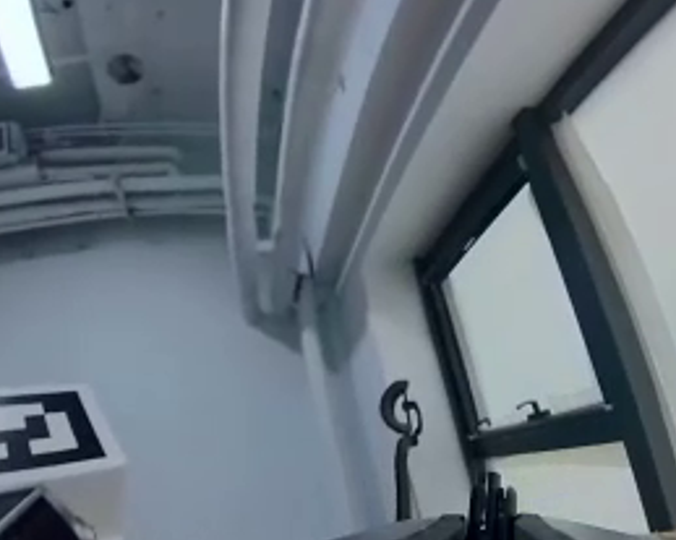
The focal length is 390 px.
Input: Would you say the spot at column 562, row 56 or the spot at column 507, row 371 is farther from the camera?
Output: spot at column 507, row 371
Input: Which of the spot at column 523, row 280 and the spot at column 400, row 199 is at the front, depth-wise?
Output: spot at column 523, row 280
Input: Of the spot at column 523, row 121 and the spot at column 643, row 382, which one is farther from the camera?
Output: spot at column 523, row 121
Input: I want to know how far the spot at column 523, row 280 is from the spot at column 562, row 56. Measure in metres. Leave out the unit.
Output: 0.697
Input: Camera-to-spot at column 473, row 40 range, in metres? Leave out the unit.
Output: 0.862
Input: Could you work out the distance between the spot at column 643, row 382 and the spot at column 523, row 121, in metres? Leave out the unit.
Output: 0.816
